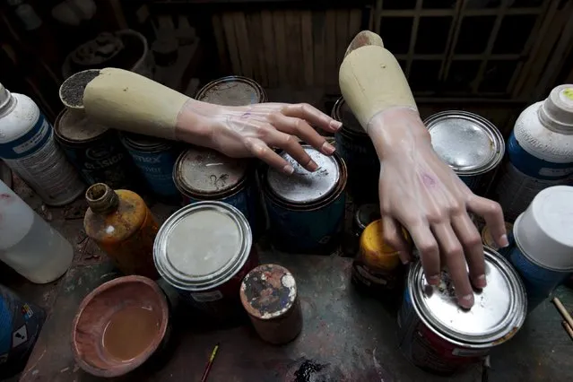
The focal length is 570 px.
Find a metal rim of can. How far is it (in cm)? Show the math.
Position in the image: (459, 337)
Opposite edges: (412, 305), (526, 308)
Size in pixels = sqrt((526 - 412)^2 + (308 - 305)^2) = 114 px
Actual size: about 10.2 cm
Depth = focal length * actual size / size in pixels = 570 * 10.2 / 114 = 51.0 cm
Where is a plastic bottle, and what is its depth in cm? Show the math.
Position in the image: (122, 229)
Opposite edges: (95, 184), (153, 279)
Size in pixels = sqrt((153 - 95)^2 + (279 - 184)^2) = 111 px
Actual size: about 12.0 cm
Depth = focal length * actual size / size in pixels = 570 * 12.0 / 111 = 61.6 cm
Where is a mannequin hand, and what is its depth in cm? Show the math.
Position in the image: (430, 204)
Opposite edges: (380, 113), (472, 305)
Size in pixels = sqrt((472 - 380)^2 + (305 - 113)^2) = 213 px
Actual size: about 19.1 cm
Depth = focal length * actual size / size in pixels = 570 * 19.1 / 213 = 51.1 cm
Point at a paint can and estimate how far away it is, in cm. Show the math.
Position in the image: (455, 325)
Opposite edges: (399, 344), (525, 290)
Size in pixels = sqrt((525 - 399)^2 + (344 - 290)^2) = 137 px
Actual size: about 12.4 cm
Depth = focal length * actual size / size in pixels = 570 * 12.4 / 137 = 51.6 cm
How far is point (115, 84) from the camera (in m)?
0.654
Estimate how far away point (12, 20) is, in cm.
80.9
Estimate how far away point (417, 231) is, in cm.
49.6
